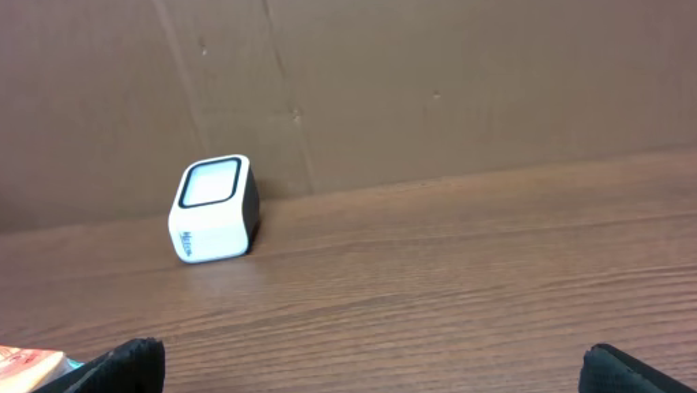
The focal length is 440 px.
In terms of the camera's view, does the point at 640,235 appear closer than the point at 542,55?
Yes

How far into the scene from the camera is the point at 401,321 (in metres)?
0.372

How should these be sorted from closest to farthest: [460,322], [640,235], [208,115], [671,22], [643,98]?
1. [460,322]
2. [640,235]
3. [671,22]
4. [643,98]
5. [208,115]

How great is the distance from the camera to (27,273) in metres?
0.612

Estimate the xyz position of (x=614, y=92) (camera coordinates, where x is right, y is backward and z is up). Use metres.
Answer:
(0.333, -0.534, 0.130)

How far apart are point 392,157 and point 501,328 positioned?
324 millimetres

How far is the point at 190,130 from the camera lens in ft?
2.125

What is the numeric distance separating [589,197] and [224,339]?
416 mm

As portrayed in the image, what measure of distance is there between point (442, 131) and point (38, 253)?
2.002 feet

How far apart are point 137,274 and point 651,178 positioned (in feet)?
2.041

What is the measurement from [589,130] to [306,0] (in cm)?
39.7

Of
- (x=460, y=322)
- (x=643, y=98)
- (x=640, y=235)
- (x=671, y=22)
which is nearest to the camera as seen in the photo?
(x=460, y=322)

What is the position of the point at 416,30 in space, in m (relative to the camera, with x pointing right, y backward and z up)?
(0.085, -0.541, 0.204)

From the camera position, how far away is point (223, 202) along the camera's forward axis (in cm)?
52.4

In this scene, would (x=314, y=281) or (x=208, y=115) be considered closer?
(x=314, y=281)

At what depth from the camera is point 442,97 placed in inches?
22.48

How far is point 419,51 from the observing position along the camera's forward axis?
0.551m

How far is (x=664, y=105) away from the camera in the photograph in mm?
530

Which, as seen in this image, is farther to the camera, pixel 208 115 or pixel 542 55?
pixel 208 115

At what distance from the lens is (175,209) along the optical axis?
0.530 metres

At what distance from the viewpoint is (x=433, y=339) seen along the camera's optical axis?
34.6 cm

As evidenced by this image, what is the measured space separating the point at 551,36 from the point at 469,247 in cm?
28.2

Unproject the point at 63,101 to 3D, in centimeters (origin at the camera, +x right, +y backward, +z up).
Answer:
(-41.2, -66.1, 13.8)
